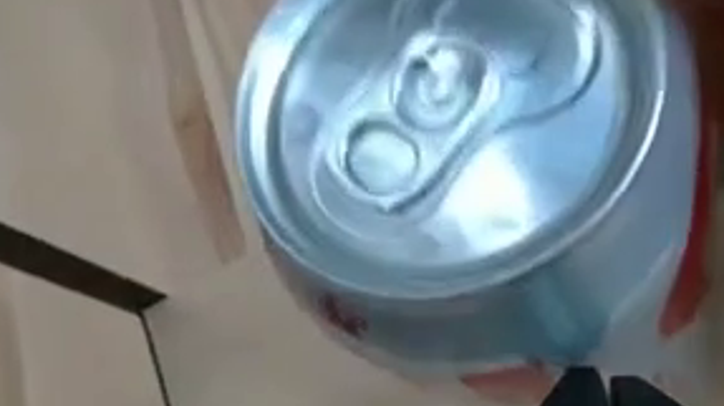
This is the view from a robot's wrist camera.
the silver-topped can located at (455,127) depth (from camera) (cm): 11
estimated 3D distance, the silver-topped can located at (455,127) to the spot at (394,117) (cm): 1
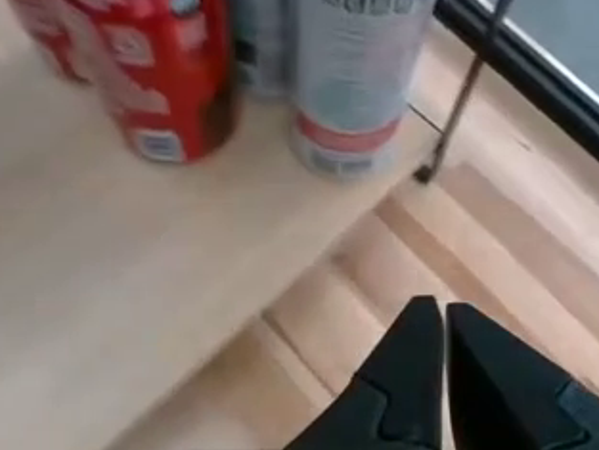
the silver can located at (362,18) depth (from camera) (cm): 22
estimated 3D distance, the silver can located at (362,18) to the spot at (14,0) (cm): 18
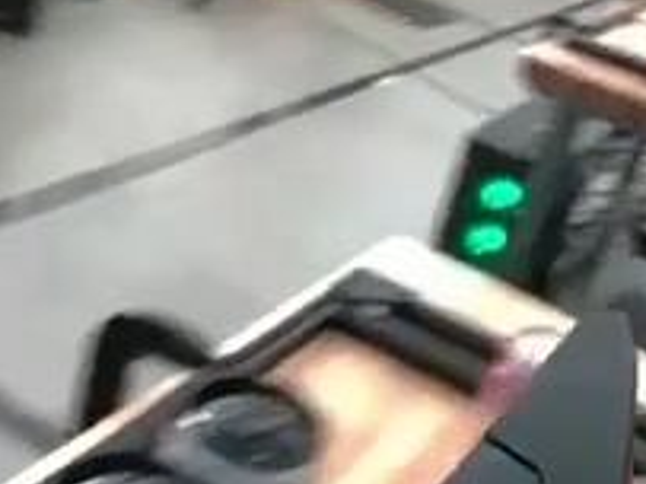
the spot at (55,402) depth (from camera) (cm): 206
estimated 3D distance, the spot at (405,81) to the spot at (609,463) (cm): 409
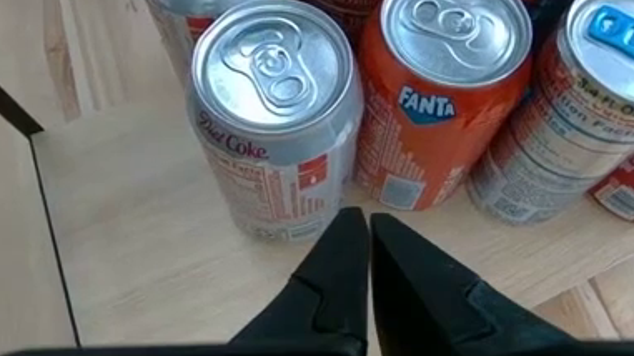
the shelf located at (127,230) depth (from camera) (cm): 29
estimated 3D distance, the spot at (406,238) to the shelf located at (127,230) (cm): 23
